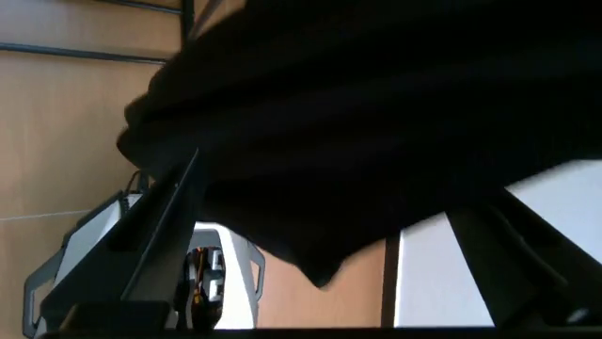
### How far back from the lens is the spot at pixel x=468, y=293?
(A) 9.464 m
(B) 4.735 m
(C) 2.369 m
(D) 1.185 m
D

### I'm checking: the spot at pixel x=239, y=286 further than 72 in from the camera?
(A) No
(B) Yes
A

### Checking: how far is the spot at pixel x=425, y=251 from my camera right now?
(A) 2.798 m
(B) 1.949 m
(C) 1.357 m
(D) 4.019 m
C

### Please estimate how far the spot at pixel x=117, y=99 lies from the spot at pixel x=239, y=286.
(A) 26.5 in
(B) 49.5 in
A

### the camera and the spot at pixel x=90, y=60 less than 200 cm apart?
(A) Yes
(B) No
A

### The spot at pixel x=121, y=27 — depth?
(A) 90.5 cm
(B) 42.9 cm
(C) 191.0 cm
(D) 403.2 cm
A

